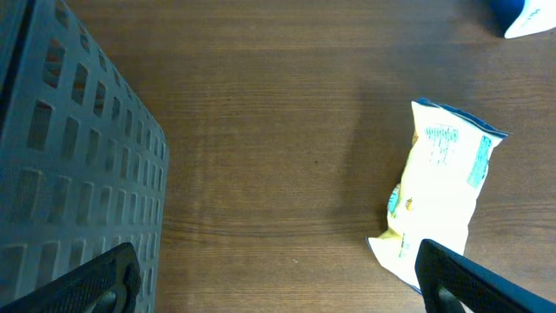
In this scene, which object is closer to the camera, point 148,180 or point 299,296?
point 148,180

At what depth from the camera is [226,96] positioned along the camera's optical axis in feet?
1.348

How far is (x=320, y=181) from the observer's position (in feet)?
1.233

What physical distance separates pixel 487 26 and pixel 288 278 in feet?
1.533

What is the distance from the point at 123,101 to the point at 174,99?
0.181 m

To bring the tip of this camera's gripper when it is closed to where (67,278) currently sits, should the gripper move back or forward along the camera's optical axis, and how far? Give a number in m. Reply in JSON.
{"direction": "back", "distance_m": 0.027}

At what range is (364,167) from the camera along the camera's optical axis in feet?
1.240

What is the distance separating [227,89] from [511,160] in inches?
15.78

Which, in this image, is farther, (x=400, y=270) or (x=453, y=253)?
(x=400, y=270)

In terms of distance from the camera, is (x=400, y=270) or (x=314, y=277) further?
(x=314, y=277)

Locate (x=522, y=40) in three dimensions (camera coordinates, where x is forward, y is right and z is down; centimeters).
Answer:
(41.4, 36.0, -17.3)

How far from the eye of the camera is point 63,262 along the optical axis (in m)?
0.167

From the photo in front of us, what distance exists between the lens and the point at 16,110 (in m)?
0.128

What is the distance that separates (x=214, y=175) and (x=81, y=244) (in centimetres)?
20.7

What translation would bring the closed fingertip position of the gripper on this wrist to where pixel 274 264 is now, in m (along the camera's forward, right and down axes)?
(0.257, -0.006, 0.101)

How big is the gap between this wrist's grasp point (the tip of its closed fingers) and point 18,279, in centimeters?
13.2

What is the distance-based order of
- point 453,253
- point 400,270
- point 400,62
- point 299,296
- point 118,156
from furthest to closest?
point 400,62 > point 299,296 > point 400,270 > point 118,156 > point 453,253

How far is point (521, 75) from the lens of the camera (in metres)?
0.401

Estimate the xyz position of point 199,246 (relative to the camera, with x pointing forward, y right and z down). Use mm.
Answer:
(361, -103, 114)

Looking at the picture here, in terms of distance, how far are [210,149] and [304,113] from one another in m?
0.141

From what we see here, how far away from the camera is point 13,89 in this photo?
12.6cm

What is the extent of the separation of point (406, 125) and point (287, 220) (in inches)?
8.20

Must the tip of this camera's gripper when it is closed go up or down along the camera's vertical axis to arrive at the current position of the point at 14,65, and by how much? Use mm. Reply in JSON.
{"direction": "up", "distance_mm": 75}

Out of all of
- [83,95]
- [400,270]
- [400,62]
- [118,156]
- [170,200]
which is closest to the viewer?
[83,95]

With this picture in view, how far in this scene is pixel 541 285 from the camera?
0.334 m

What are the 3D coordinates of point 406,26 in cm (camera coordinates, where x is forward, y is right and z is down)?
(42.7, 19.3, -20.0)

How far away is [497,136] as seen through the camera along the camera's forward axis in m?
0.329
